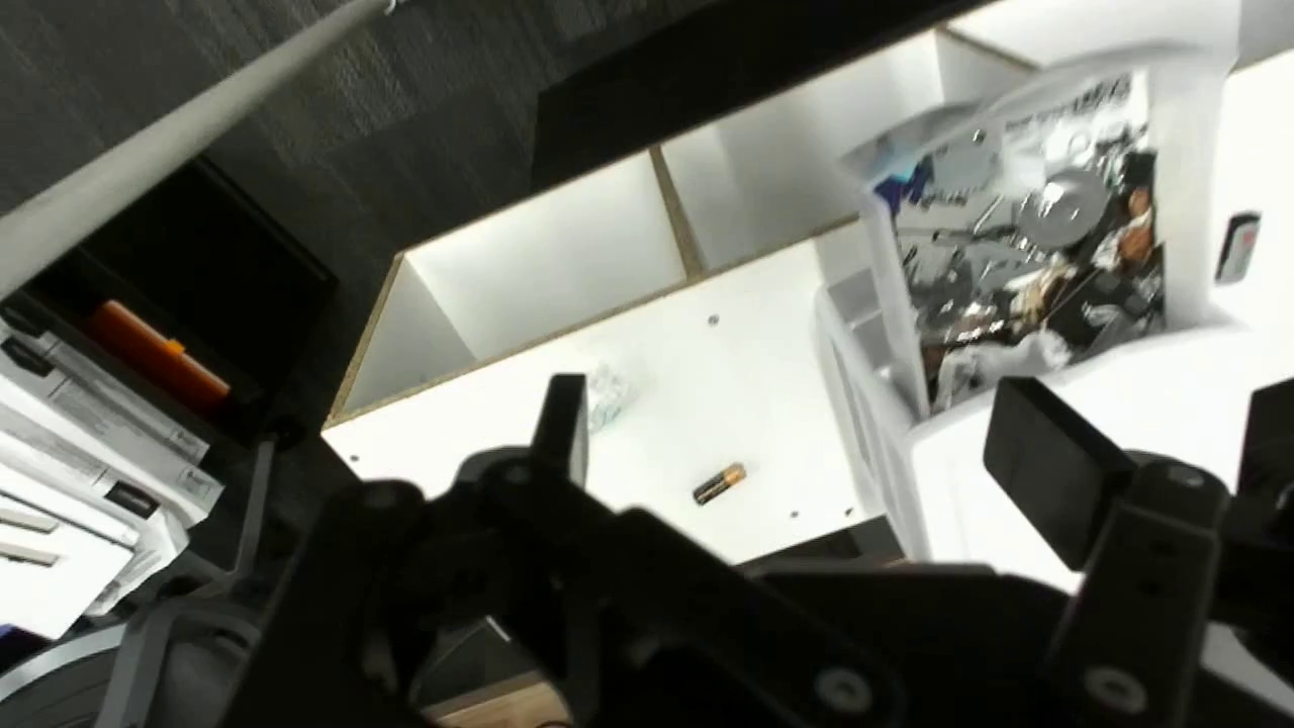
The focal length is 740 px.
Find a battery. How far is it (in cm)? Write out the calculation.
Location: (719, 482)
Edge pixels: (694, 499), (744, 467)
Apparent span = sqrt((744 - 694)^2 + (499 - 467)^2) = 59 px
Real span: about 4.8 cm
Distance = focal length * real span / apparent span = 740 * 4.8 / 59 = 60.2 cm
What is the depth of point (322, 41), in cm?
83.8
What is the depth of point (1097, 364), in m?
0.364
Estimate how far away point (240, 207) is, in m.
1.189
